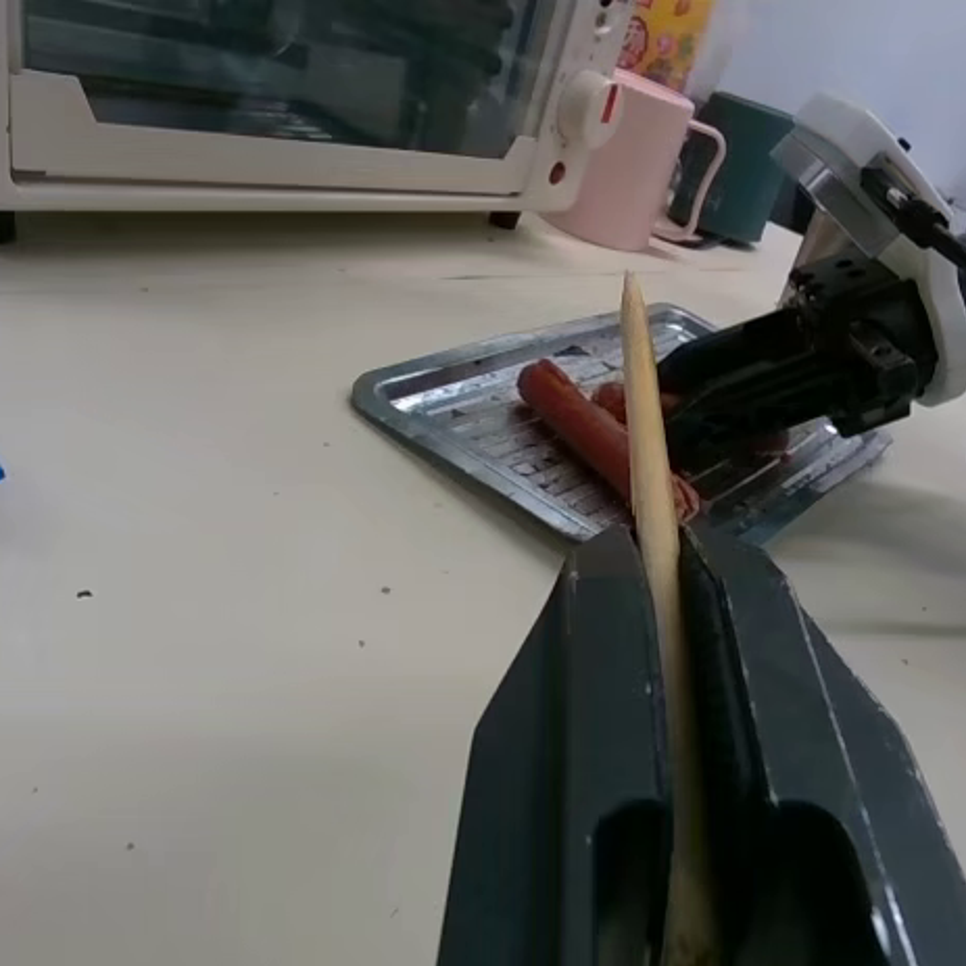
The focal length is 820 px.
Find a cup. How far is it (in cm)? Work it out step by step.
Location: (620, 207)
Endpoints: (610, 247), (682, 96)
Apparent size = sqrt((682 - 610)^2 + (247 - 96)^2) = 167 px
True size ≈ 10.5 cm
Distance from the camera = focal length * true size / apparent size = 820 * 10.5 / 167 = 51.6 cm
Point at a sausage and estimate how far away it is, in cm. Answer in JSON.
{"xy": [591, 432], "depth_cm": 27.7}
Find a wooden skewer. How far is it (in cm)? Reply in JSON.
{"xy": [693, 958], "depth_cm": 6.5}
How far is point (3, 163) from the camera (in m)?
0.256
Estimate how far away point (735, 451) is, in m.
0.322
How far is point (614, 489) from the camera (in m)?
0.273
